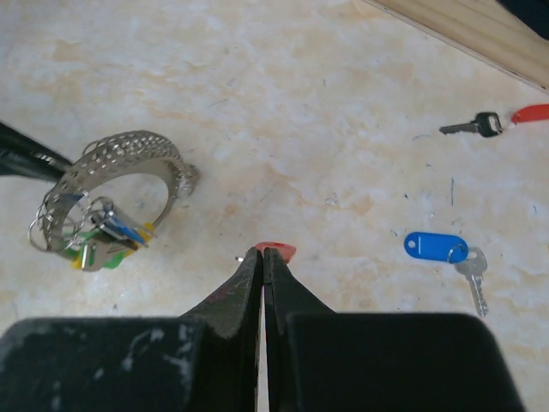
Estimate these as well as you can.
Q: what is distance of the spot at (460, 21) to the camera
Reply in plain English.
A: 29.7cm.
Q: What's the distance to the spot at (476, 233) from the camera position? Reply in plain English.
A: Around 27.2cm.
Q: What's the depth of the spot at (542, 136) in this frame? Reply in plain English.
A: The depth is 28.9cm.
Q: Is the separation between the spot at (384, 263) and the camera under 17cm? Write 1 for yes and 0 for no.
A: 0
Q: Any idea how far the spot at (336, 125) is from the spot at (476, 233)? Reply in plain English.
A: That's roughly 14.8cm.
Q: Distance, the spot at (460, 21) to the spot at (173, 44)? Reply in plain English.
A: It comes to 27.6cm.
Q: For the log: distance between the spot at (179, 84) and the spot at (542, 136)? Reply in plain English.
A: Just about 33.6cm.
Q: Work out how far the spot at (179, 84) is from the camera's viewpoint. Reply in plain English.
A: The spot at (179, 84) sits about 33.3cm away.
